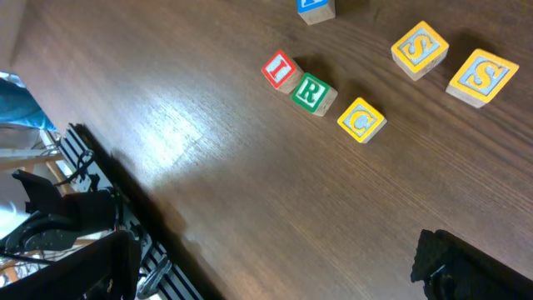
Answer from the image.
If this photo were mirrored left-to-right, would the red-faced block at pixel (281,71) then appear to the left of the cube at pixel (361,120)?
no
If x increases rightward in the image, is the image x of the cube at pixel (361,120) minus the image x of the red-faced block at pixel (281,71) positive or negative?
positive
